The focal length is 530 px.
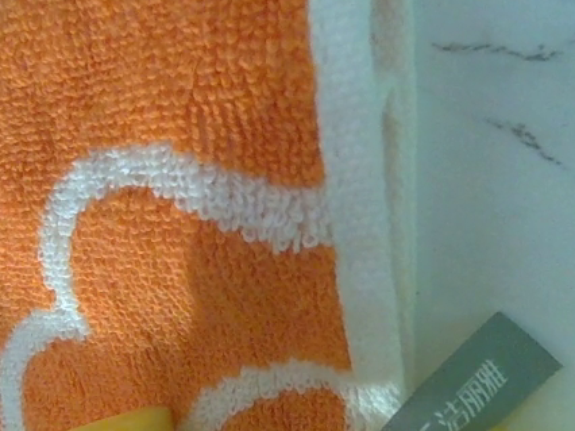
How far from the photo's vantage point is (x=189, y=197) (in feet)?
0.275

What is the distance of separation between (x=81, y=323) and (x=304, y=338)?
0.146 feet

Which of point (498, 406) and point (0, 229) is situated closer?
point (498, 406)

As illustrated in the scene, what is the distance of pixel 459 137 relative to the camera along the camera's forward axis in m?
0.079

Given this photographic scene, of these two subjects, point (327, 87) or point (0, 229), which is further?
point (0, 229)

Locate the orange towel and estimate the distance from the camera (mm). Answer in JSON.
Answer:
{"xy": [131, 79], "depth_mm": 85}

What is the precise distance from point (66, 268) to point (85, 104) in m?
0.030

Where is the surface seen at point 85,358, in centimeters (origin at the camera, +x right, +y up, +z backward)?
(-3.9, -2.8, -10.1)

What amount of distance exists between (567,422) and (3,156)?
107 millimetres

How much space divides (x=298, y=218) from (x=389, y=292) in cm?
1.7

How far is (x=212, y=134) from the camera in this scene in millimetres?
81

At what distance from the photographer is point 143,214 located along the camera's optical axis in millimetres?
88

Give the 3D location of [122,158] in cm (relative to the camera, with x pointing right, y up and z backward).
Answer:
(-2.7, 0.9, -8.8)

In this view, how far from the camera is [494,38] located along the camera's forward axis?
0.075m

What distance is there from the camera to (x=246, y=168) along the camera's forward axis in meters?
0.080

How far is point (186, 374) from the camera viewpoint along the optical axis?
9.3 cm

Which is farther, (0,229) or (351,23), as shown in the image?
(0,229)

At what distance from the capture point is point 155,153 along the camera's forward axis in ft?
0.279
